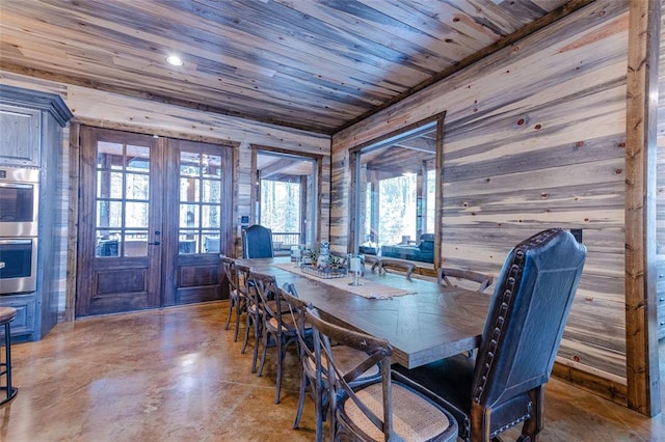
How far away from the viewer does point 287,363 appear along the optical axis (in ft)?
8.91

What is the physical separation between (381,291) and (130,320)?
10.9 ft

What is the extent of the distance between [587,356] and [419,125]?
2794 millimetres

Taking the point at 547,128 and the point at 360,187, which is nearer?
the point at 547,128

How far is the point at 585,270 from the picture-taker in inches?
91.7

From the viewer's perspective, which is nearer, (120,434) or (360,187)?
(120,434)

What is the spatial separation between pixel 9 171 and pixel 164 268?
189 centimetres

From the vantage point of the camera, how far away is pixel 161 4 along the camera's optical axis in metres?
2.47

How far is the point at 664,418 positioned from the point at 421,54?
11.0 ft

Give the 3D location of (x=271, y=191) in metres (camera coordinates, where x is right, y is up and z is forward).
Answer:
(-1.69, 0.83, 8.71)

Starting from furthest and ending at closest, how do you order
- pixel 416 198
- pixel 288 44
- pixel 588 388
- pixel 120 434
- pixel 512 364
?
pixel 416 198, pixel 288 44, pixel 588 388, pixel 120 434, pixel 512 364

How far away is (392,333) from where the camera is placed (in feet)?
4.31

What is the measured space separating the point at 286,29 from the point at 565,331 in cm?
341

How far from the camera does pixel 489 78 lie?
9.91 feet

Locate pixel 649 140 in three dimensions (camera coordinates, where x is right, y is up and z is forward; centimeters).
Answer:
(203, 52, 200)

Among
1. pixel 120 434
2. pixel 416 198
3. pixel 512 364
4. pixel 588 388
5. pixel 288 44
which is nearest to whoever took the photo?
pixel 512 364

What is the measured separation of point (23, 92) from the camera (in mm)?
2945

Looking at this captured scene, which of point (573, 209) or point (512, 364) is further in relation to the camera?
point (573, 209)

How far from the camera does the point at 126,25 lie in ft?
8.95

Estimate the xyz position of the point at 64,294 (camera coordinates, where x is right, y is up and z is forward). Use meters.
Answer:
(-3.20, -0.88, 3.73)

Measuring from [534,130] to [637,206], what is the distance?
959 mm

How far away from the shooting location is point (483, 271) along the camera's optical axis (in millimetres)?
3012

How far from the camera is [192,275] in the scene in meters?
4.47
